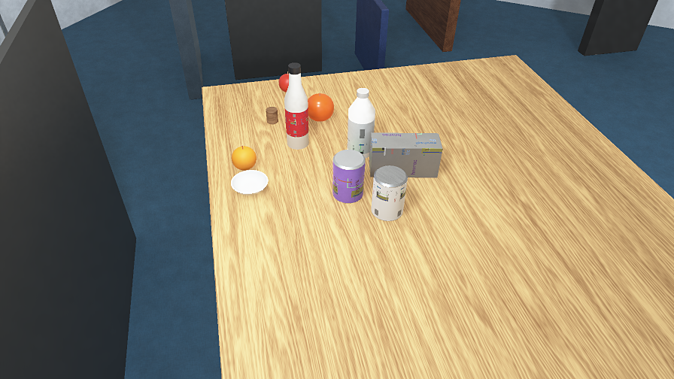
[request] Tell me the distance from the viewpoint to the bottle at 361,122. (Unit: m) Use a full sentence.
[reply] The picture puts the bottle at 361,122 at a depth of 1.26 m.
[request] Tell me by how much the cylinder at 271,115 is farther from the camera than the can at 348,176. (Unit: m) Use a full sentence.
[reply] Along the viewing axis, the cylinder at 271,115 lies beyond the can at 348,176 by 0.29 m.
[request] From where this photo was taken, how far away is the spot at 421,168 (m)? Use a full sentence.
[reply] Seen from the camera, the spot at 421,168 lies at a depth of 1.25 m.
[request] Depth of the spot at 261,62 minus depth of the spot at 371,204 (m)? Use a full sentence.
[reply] In this image, the spot at 261,62 is behind the spot at 371,204 by roughly 1.70 m.
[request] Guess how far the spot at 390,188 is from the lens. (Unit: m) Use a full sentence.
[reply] The distance between the lens and the spot at 390,188 is 1.08 m.
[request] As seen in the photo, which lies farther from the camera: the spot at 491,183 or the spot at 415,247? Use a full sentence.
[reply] Ranking the spot at 491,183 and the spot at 415,247 by depth, the farther comes out as the spot at 491,183.
